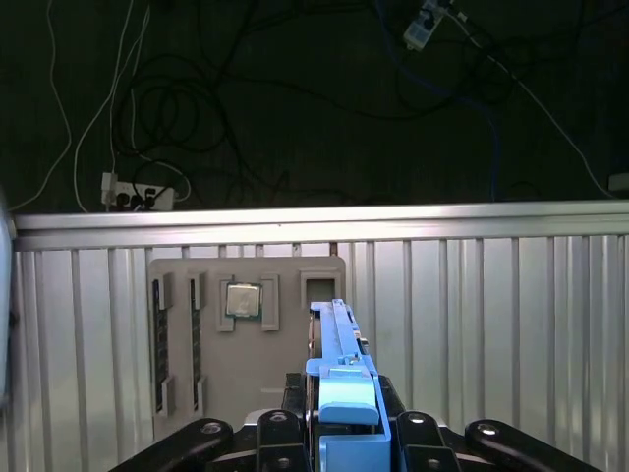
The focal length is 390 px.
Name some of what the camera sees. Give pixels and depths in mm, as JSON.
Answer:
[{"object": "disk", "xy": [336, 335], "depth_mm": 184}]

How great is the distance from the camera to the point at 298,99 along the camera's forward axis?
1248 millimetres

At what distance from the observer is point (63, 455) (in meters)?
0.424

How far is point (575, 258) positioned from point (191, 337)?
42.4 centimetres

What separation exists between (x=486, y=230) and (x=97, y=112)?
4.188ft

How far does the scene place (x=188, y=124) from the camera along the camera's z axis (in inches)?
49.05

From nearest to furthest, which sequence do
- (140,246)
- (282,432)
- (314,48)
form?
(282,432), (140,246), (314,48)

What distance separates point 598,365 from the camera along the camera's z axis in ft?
1.422

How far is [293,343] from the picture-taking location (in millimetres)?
413

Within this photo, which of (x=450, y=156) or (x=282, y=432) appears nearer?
(x=282, y=432)

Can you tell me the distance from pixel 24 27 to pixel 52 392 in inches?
53.30

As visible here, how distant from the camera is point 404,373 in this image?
0.428m

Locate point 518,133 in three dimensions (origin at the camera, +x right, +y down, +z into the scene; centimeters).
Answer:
(67.0, -35.6, 126.8)

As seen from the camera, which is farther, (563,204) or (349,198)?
(349,198)

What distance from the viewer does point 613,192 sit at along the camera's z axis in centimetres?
127.2

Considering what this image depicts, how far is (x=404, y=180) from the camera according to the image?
1.265m

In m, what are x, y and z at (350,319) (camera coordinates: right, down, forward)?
(0.020, 0.044, 0.218)

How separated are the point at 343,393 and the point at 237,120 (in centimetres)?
123.4
